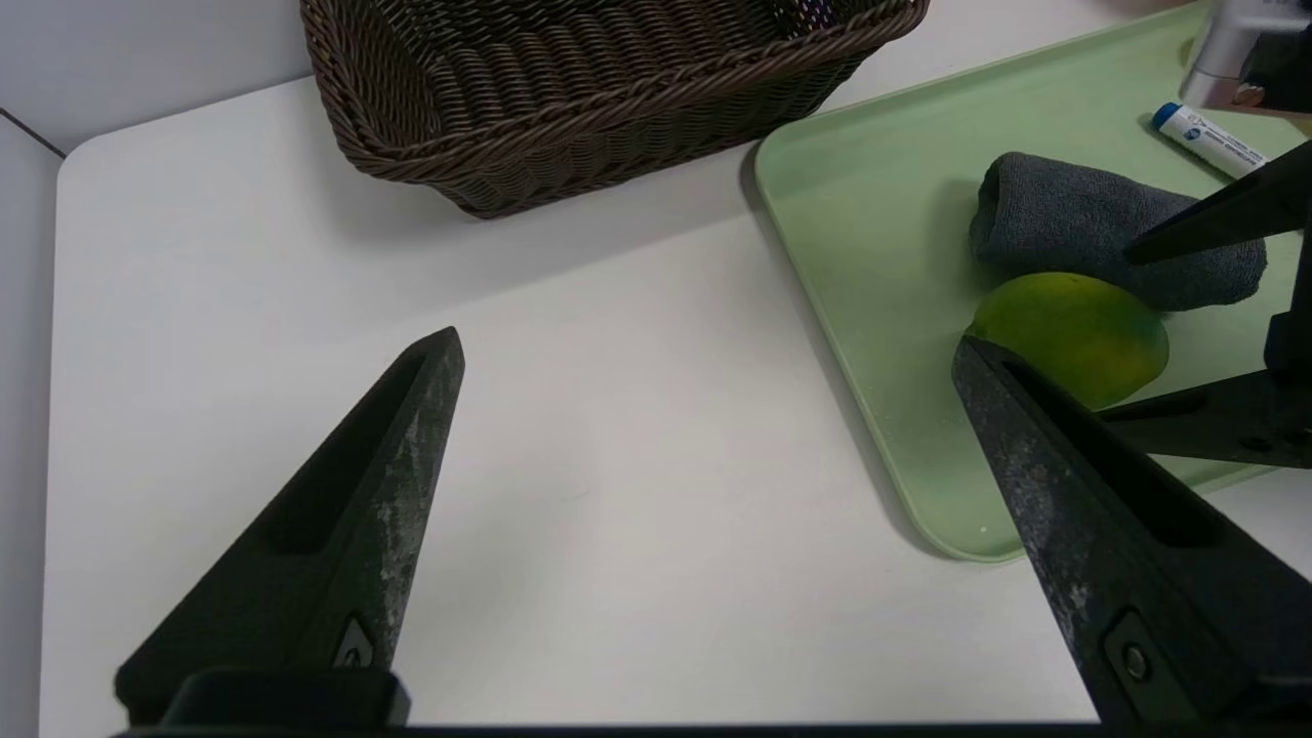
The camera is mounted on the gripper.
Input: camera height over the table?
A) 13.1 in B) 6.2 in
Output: A
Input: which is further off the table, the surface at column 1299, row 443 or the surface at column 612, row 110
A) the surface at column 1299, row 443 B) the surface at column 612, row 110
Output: A
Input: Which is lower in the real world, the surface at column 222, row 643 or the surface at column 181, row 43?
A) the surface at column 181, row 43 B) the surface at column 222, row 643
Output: A
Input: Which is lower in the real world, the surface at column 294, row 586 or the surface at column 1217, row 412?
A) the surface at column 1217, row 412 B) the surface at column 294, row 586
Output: A
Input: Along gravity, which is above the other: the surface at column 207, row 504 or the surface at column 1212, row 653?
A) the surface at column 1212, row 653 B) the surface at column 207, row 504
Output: A
